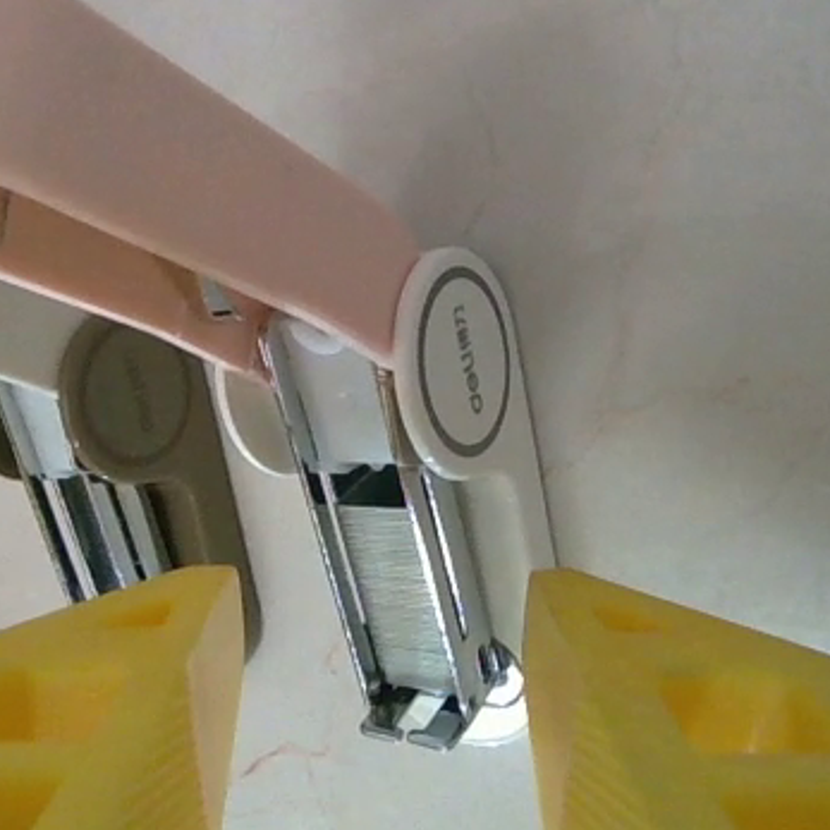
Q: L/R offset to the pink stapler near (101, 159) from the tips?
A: 0.020 m to the left
